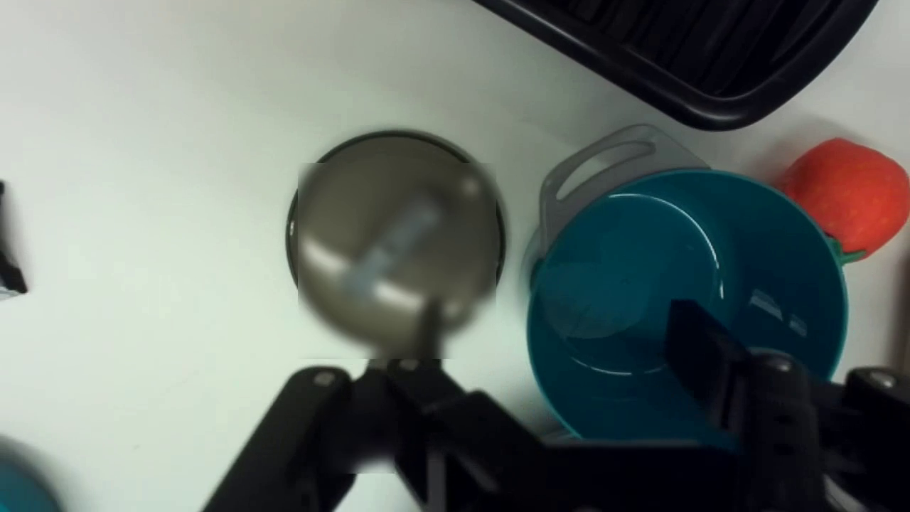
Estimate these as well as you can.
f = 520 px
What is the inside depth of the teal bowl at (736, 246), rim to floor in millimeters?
76

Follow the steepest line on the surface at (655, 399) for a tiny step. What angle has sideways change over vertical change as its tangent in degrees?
3

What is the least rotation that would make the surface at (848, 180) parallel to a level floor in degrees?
32

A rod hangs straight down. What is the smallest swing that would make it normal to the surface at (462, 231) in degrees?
1

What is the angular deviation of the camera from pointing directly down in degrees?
10

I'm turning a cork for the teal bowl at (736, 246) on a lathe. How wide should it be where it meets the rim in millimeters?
111

